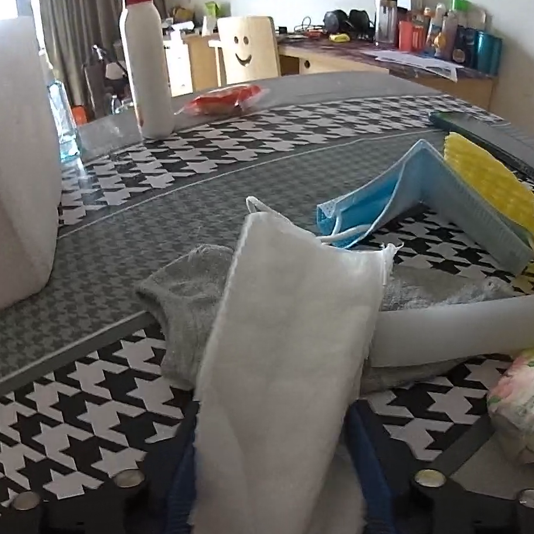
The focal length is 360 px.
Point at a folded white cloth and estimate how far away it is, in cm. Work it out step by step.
Location: (293, 331)
Edge pixels: (196, 379), (354, 399)
Size in pixels = √((354 - 196)² + (399 - 379)²) = 159 px
Physical size ≈ 5.0 cm
Distance = focal length × physical size / size in pixels = 360 × 5.0 / 159 = 11.3 cm
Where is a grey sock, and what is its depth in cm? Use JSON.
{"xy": [182, 307], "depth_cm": 15.0}
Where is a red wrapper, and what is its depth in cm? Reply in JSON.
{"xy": [226, 99], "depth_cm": 34.1}
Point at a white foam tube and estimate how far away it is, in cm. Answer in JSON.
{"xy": [481, 331], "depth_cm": 13.1}
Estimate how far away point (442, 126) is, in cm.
33.6
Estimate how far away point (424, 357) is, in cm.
13.4
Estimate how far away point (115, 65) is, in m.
2.237
